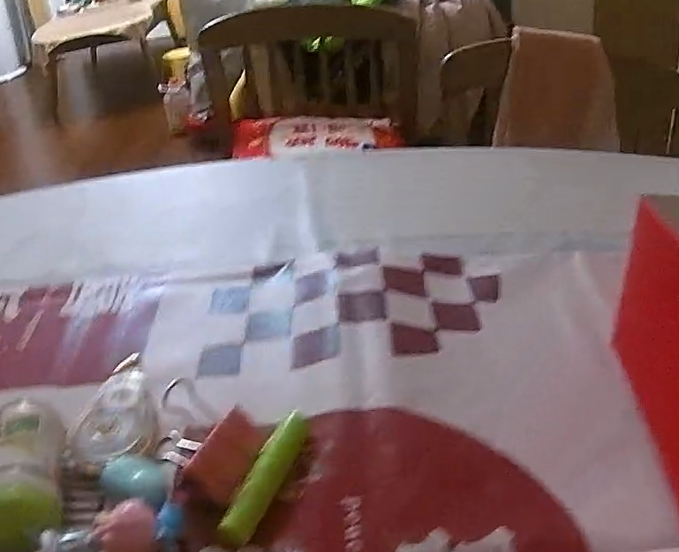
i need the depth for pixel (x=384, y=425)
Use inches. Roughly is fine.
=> 14in.
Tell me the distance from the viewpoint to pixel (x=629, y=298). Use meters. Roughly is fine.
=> 0.39m.
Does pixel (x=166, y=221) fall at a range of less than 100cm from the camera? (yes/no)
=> Yes.
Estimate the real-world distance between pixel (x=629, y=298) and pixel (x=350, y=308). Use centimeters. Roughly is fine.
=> 18cm.
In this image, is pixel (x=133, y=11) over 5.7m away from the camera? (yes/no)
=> No.
